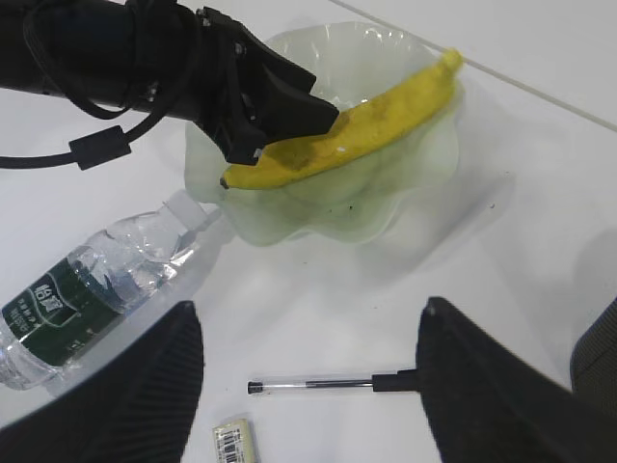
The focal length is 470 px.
The gap from the gripper tips to the banana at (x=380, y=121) is around 10.5 inches.
